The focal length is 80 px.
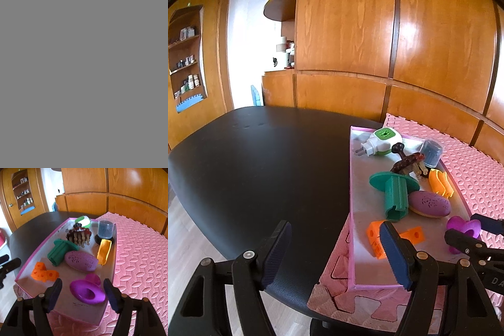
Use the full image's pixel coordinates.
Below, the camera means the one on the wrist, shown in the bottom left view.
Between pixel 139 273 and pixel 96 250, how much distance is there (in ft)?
0.418

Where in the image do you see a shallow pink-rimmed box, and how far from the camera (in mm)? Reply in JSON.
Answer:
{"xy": [43, 250], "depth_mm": 206}

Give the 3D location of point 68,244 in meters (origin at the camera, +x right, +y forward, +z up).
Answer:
(-0.036, 0.179, 0.018)

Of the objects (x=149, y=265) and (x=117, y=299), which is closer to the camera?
(x=117, y=299)

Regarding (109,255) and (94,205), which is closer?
(109,255)

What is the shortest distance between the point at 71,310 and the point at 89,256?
108 mm

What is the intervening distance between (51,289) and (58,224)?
1.356 ft

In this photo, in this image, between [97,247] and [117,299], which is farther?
[97,247]

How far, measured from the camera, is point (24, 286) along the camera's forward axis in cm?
13.6

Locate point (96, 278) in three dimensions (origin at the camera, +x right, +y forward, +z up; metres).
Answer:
(0.020, 0.124, -0.042)

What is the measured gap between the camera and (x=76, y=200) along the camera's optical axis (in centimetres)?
53.5

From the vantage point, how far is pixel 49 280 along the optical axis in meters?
0.150

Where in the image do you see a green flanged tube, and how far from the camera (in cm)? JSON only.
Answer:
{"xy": [59, 251], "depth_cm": 17.0}

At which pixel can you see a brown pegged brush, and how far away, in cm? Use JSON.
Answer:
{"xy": [80, 236], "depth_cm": 18.4}

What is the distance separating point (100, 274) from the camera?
0.157 metres

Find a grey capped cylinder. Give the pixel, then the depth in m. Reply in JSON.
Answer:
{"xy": [105, 228], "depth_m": 0.191}

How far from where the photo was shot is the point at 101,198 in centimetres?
41.9

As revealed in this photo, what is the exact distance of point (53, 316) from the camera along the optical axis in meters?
0.100

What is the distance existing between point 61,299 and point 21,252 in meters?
0.311

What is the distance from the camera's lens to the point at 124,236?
0.828 ft

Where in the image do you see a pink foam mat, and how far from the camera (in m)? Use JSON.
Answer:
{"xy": [142, 258], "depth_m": 0.183}

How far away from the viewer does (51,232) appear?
36.8 centimetres
